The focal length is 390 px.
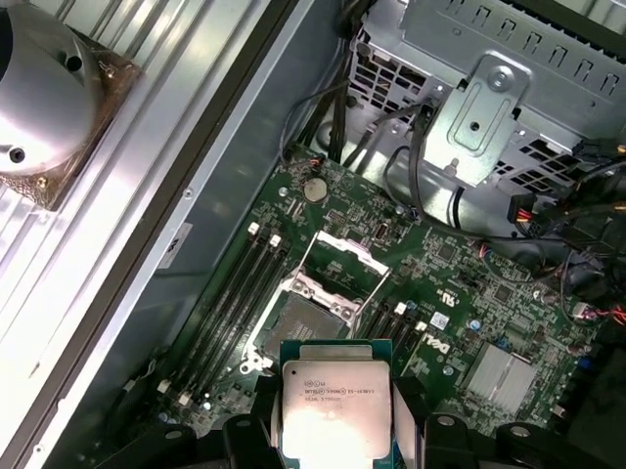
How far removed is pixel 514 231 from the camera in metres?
0.341

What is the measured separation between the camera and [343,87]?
33.5cm

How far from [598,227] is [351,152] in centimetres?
19.4

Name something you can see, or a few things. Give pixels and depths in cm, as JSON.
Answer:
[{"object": "cpu cover", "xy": [364, 256], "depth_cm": 32.7}, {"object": "green board", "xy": [460, 293], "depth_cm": 32.5}]

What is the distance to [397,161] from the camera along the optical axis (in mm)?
347

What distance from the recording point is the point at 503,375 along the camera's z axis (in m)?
0.311

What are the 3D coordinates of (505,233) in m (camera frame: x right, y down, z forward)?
(0.170, -0.006, 0.341)

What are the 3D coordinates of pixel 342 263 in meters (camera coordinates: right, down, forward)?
(0.025, 0.020, 0.329)

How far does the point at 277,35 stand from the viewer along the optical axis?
0.188 m

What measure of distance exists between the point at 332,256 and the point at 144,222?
177 millimetres

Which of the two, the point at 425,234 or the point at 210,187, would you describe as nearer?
the point at 210,187

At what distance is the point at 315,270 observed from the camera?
329 millimetres

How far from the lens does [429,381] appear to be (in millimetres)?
321

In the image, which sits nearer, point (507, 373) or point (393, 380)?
point (393, 380)

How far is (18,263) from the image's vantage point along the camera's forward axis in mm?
358

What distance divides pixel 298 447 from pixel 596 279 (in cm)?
30.3

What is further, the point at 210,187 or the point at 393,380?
the point at 210,187

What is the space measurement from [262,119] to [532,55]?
7.24 inches
